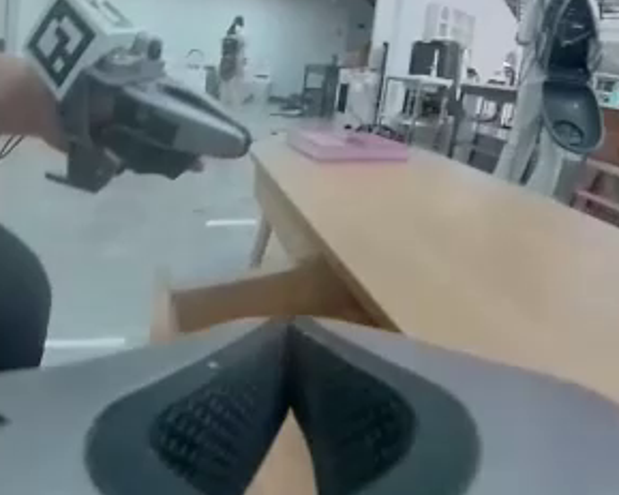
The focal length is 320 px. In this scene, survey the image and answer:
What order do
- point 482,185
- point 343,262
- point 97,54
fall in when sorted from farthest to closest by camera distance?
point 482,185 → point 343,262 → point 97,54

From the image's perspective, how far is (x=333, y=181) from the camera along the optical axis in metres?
0.51

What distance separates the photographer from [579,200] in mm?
1947

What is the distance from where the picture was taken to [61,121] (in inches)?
7.30

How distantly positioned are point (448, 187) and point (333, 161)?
0.22m

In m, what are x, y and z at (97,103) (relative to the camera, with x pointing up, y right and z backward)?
(0.093, -0.151, -0.184)

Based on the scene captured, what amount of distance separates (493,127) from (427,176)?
9.185 ft

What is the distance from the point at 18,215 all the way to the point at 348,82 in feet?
13.64

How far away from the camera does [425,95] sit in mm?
3496

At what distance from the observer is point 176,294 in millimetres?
320

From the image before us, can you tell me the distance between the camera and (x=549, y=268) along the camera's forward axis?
0.32m

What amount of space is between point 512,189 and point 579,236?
0.673ft

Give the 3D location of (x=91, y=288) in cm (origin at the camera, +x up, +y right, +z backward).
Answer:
(-14.5, -61.0, -82.7)

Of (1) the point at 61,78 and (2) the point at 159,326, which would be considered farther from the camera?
(2) the point at 159,326

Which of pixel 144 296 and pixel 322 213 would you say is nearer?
pixel 322 213

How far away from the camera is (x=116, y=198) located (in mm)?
1326

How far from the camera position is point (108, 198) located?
1314 millimetres

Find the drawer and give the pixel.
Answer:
(247, 301)
